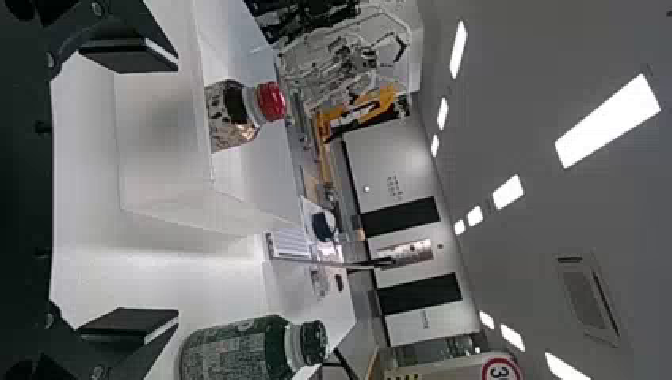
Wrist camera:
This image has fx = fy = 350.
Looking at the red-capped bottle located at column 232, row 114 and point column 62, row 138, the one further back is the red-capped bottle located at column 232, row 114.
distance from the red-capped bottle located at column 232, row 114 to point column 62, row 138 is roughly 0.143 metres
